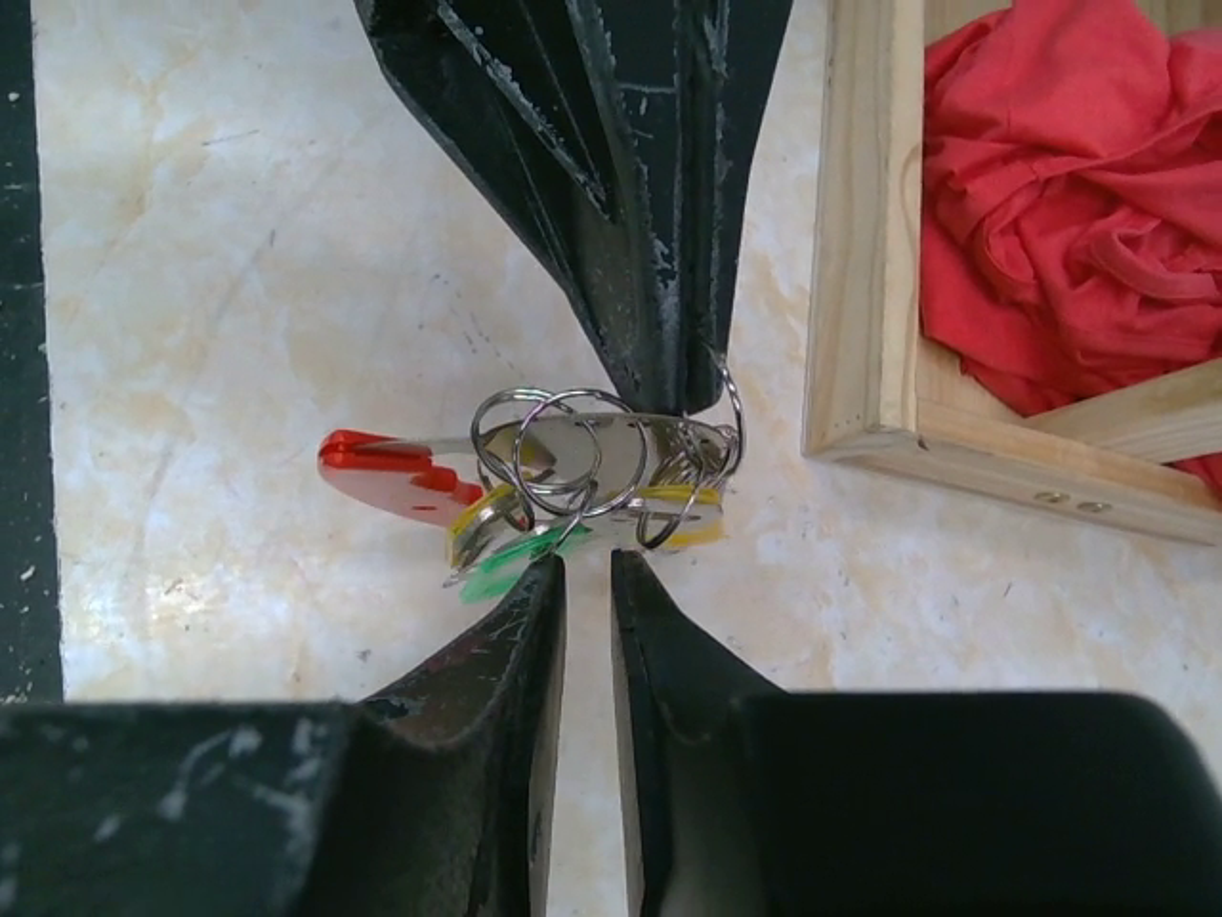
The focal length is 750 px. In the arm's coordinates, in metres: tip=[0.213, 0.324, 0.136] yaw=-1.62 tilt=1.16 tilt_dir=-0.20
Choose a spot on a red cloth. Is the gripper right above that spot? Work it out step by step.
Red cloth: pixel (1072, 220)
Where the gripper would land: (480, 607)
Error right in the image ≈ 0.223 m
Error up in the image ≈ 0.160 m
Image right, in the arm's axes = (cos(yaw), sin(yaw)) = (cos(-1.62), sin(-1.62)) = (-0.049, -0.999)
Image up, in the arm's axes = (-sin(yaw), cos(yaw)) = (0.999, -0.049)
Move = error right × image right + error up × image up = 0.223 × (-0.049, -0.999) + 0.160 × (0.999, -0.049) = (0.149, -0.231) m
Goal = tip + move = (0.213, 0.324) + (0.149, -0.231) = (0.362, 0.093) m
Distance to move = √(0.149² + (-0.231)²) = 0.275 m
Lined up (within 0.02 m)? 0.275 ≥ 0.02, so no
